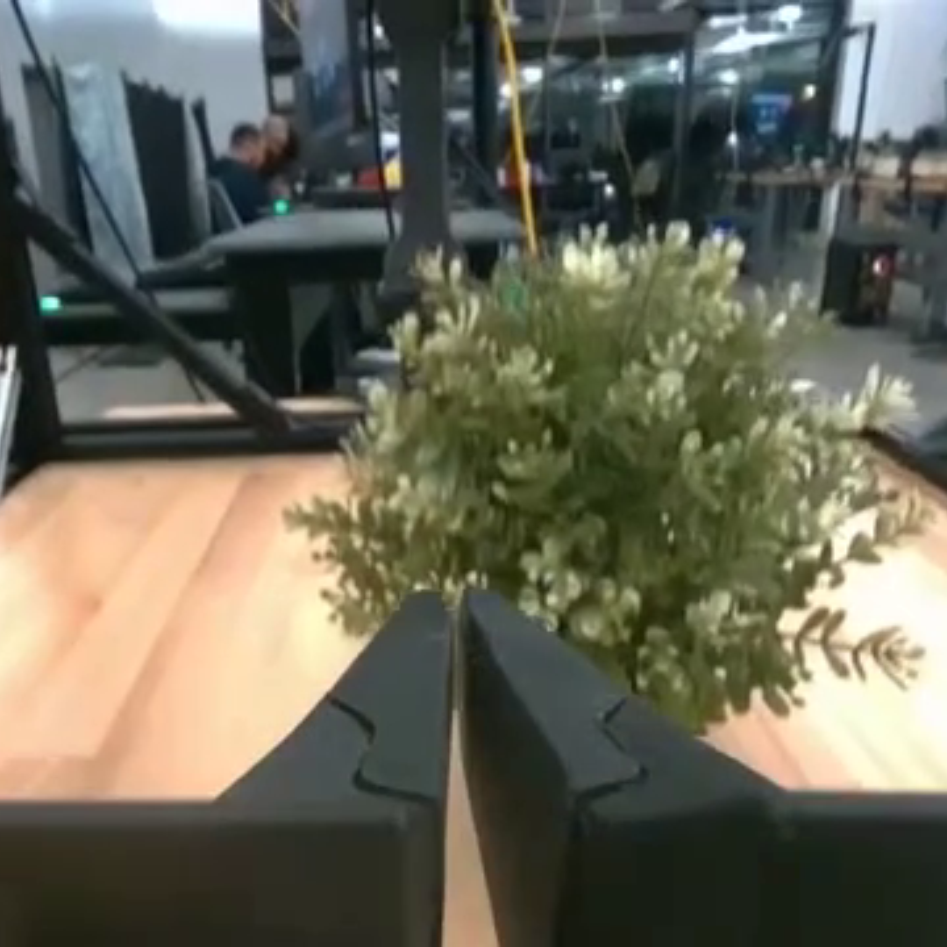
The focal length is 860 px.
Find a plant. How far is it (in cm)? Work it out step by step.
Location: (608, 474)
Edge pixels: (376, 391), (898, 536)
Apparent size = sqrt((898 - 376)^2 + (536 - 391)^2) = 542 px
Physical size: about 16.0 cm
Distance = focal length * physical size / apparent size = 860 * 16.0 / 542 = 25.4 cm
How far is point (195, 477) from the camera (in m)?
0.728
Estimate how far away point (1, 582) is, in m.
0.558
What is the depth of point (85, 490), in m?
0.716
